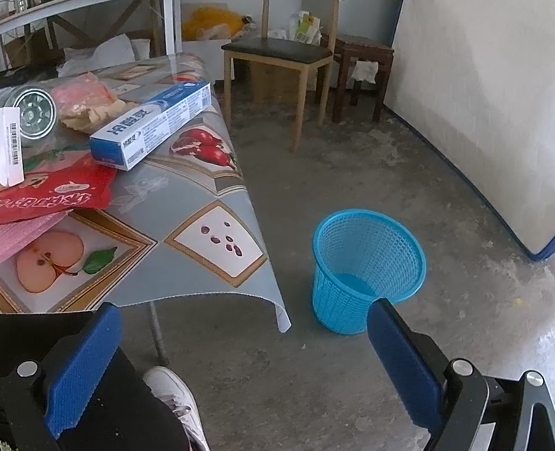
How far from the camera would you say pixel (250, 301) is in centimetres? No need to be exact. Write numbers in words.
seventy-three centimetres

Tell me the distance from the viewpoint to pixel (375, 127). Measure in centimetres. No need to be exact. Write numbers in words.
one hundred fifty-seven centimetres

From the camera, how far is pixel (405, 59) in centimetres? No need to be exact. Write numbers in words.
one hundred fifty-two centimetres

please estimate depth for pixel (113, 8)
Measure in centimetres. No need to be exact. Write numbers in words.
one hundred fifty-seven centimetres

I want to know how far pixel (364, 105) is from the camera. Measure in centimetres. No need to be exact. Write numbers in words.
one hundred seventy-eight centimetres

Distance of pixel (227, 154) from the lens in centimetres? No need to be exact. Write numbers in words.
thirty-five centimetres

